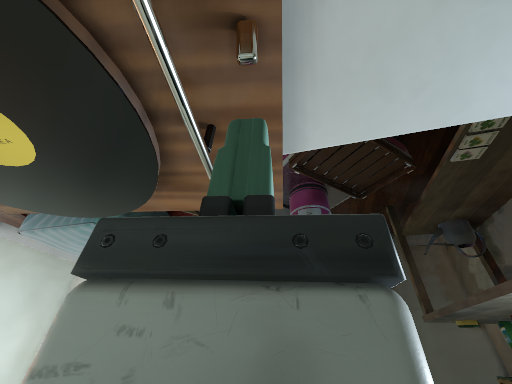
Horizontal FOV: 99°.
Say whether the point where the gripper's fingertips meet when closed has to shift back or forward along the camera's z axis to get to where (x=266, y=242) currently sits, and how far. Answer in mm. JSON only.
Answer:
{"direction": "back", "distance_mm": 65}

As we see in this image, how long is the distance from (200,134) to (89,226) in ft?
5.439

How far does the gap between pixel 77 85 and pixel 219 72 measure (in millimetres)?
92

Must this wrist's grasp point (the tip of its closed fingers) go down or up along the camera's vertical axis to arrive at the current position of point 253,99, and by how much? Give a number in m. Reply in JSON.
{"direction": "up", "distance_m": 0.042}

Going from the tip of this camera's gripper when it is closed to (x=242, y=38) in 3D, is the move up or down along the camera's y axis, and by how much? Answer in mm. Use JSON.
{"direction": "up", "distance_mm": 56}

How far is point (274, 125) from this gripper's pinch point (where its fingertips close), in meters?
0.062

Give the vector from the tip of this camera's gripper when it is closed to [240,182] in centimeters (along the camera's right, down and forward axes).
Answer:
(-0.4, 2.4, -4.1)

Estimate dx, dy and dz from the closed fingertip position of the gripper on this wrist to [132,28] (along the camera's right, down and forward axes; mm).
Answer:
(-71, -70, 1)

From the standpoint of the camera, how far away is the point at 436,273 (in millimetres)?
1968

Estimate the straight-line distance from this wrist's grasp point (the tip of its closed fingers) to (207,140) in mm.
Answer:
56

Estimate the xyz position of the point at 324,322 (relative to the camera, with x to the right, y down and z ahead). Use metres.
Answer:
(0.016, 0.030, 0.050)

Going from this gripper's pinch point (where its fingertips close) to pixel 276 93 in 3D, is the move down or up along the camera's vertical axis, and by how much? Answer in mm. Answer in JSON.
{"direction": "up", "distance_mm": 44}

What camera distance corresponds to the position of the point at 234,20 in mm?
124

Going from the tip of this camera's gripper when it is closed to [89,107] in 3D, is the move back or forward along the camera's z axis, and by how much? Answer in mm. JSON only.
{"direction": "forward", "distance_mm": 25}

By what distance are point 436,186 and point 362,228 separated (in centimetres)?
148.3

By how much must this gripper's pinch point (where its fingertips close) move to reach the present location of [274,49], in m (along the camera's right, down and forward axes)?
(0.014, -0.061, 0.007)

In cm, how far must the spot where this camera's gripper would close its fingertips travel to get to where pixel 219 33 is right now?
7.0

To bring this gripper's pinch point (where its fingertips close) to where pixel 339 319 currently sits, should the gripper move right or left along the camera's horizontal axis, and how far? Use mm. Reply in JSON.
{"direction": "right", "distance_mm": 22}

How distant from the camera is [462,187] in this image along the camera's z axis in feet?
3.900

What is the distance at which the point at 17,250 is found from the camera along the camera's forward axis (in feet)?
8.362
